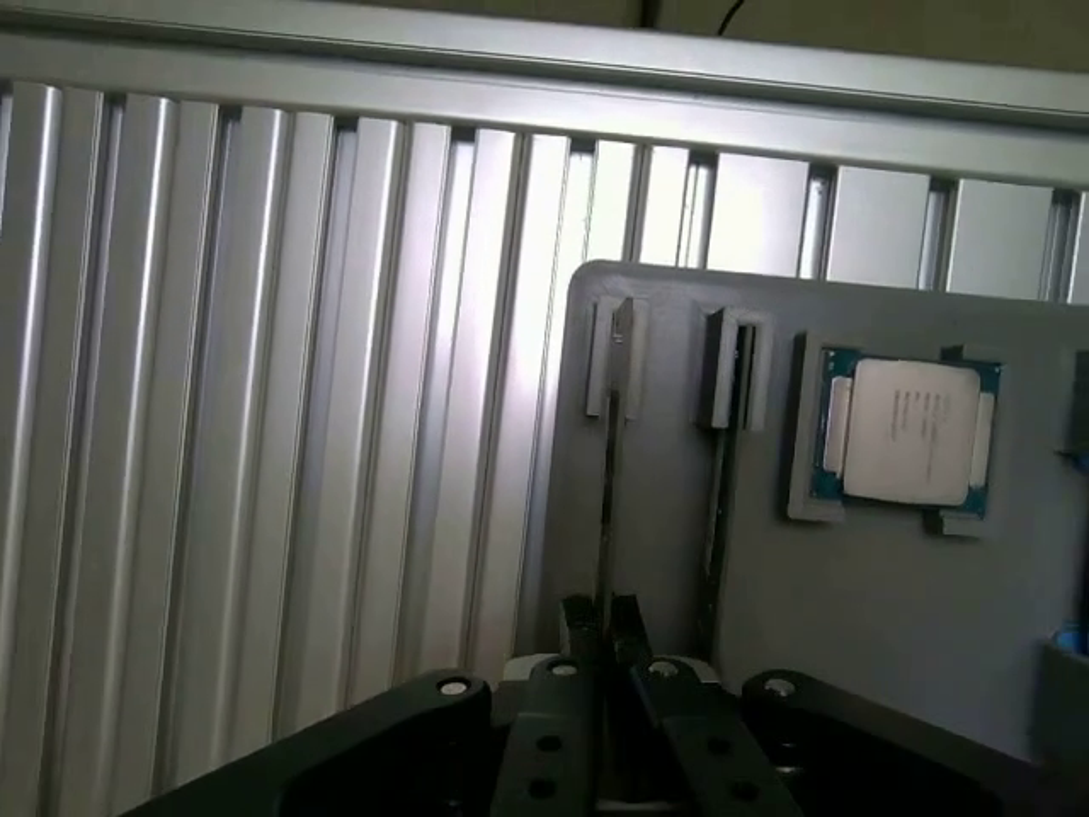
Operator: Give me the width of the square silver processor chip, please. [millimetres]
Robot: Approximately 37 millimeters
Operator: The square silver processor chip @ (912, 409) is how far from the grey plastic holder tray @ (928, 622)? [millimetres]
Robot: Approximately 70 millimeters
